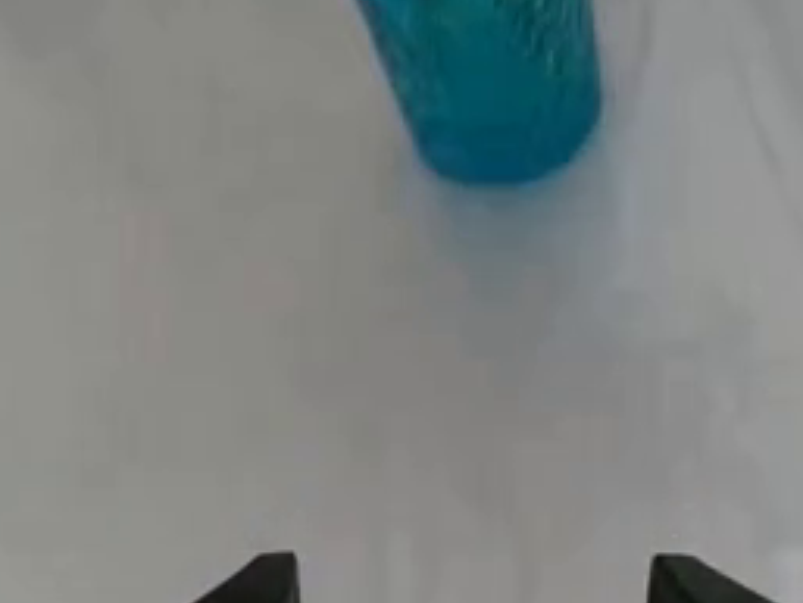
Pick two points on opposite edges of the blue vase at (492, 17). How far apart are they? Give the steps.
Actual size ~ 6.2 cm
Edges: (374, 33), (590, 4)
Apparent size = sqrt((590 - 374)**2 + (33 - 4)**2) = 218 px
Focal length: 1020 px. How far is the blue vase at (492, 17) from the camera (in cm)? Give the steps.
Depth = focal length * actual size / apparent size = 1020 * 6.2 / 218 = 29.0 cm
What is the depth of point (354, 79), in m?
0.36
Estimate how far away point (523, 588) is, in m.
0.28
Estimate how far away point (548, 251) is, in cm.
31.3
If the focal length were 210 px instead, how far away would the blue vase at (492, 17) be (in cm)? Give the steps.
Depth = focal length * actual size / apparent size = 210 * 6.2 / 218 = 6.0 cm
